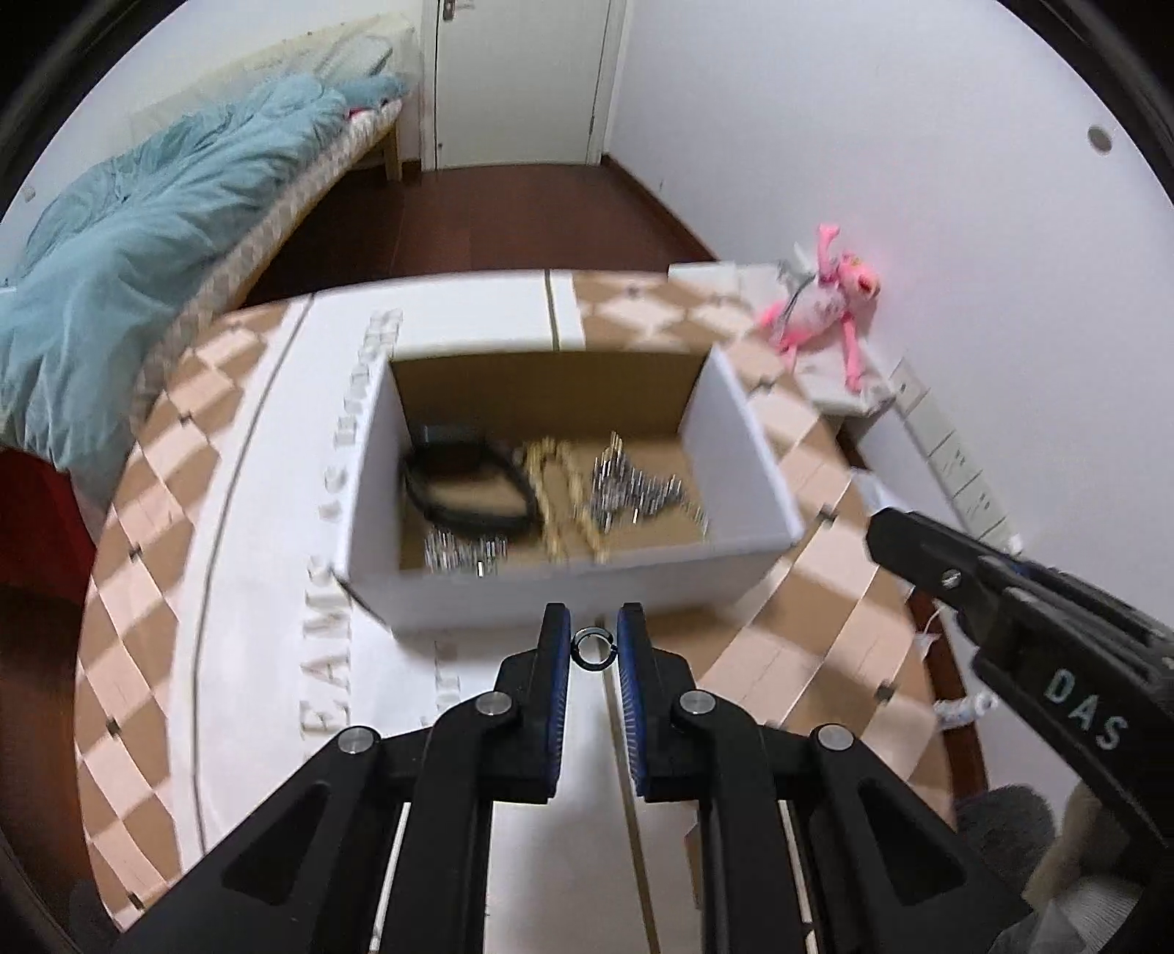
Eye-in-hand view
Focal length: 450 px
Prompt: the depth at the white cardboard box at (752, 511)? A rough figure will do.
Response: 0.21 m.

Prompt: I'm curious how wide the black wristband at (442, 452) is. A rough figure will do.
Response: 0.07 m.

